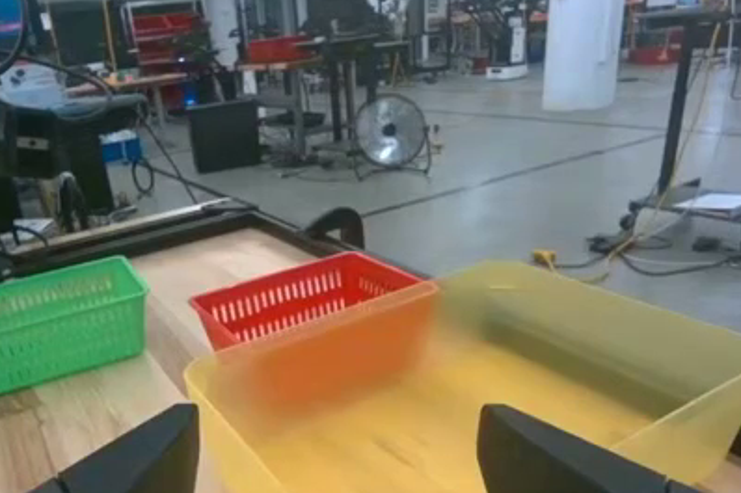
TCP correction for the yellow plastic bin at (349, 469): 27mm right; 147mm down
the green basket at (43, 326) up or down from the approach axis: down
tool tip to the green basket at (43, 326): 401mm
